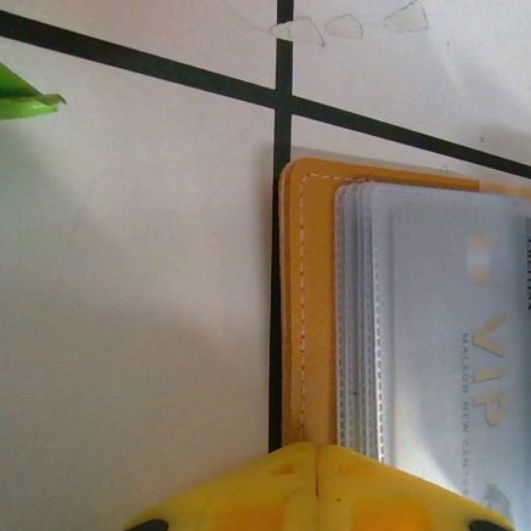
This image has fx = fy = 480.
The stiff VIP card located at (464, 365) sideways from the fingers: how far? Use a full sentence.
=> Relative to the jaws, the side-to-side position of the stiff VIP card located at (464, 365) is 0.034 meters right.
How far in front of the tool tip does the open card holder located at (306, 304) sit along the gripper's pointing direction, ignoring sideways offset? Use a full sentence.
=> The axial distance from the jaws to the open card holder located at (306, 304) is 0.014 meters.
Along the gripper frame's vertical axis, how far is the open card holder located at (306, 304) from where the gripper points? Use a full sentence.
=> In the end effector frame, the vertical misalignment between the approach axis and the open card holder located at (306, 304) is 0.029 meters up.
How much lateral travel brings the tool tip in line with the open card holder located at (306, 304)? Use a full sentence.
=> Seen from the wrist camera, the open card holder located at (306, 304) is offset from the fingertips by 0.001 meters left.
in gripper frame, up/down to the stiff VIP card located at (464, 365)? Use a full sentence.
=> According to the wrist camera, the stiff VIP card located at (464, 365) sits relative to the claw's center line at 0.011 meters up.
how far forward must the claw go to be level with the stiff VIP card located at (464, 365)
Use a full sentence.
=> Depth-wise, along the approach, the stiff VIP card located at (464, 365) lies in front of the fingers by 0.020 meters.
